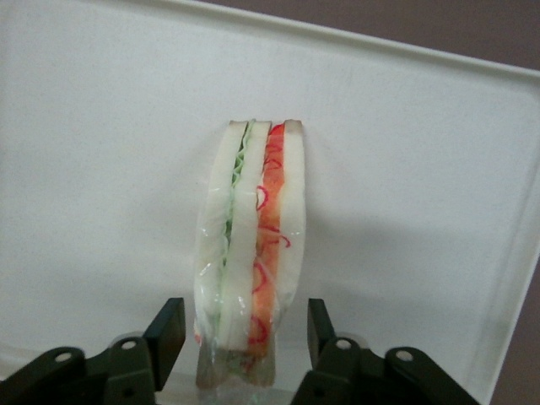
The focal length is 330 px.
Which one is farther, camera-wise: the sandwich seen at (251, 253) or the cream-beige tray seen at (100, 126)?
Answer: The farther one is the cream-beige tray.
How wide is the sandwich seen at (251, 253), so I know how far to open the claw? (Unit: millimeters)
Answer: Just about 50 mm.
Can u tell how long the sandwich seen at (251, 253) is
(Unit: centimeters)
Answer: close to 13.6 cm
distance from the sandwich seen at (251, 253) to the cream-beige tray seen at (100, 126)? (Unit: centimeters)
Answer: Estimated: 13.5 cm.
